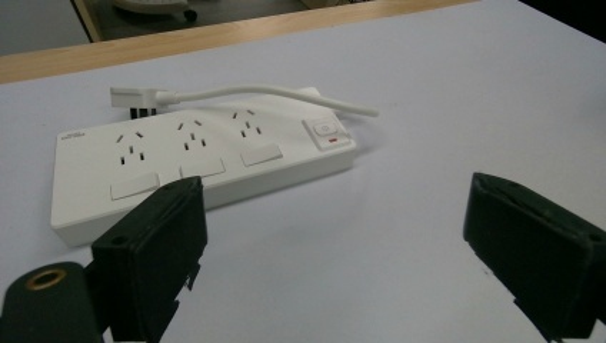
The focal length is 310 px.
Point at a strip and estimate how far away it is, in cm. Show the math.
Pixel: (200, 152)
Edges: (53, 194), (335, 115)
Apparent size = √((335 − 53)² + (194 − 115)²) = 293 px
True size ≈ 21.1 cm
Distance = focal length × true size / apparent size = 310 × 21.1 / 293 = 22.3 cm
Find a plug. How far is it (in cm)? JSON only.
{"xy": [135, 100], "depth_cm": 24.6}
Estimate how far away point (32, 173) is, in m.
0.233
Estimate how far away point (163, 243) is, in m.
0.070
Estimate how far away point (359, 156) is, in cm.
27.8
